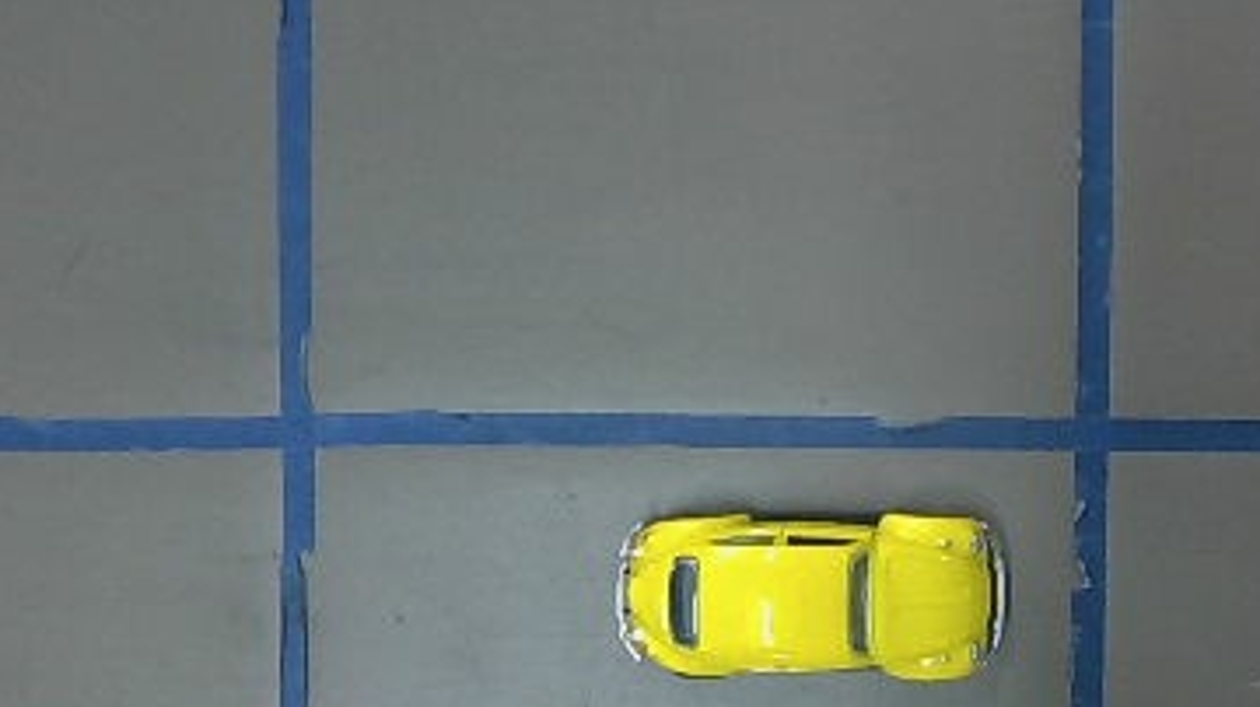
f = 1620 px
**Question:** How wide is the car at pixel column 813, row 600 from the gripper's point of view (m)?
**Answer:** The width across the car at pixel column 813, row 600 works out to 0.04 meters.

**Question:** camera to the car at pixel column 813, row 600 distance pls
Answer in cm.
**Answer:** The z-distance from the camera to the car at pixel column 813, row 600 is 46 centimeters.

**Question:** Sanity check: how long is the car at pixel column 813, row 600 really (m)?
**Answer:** End to end, the car at pixel column 813, row 600 spans about 0.12 meters.

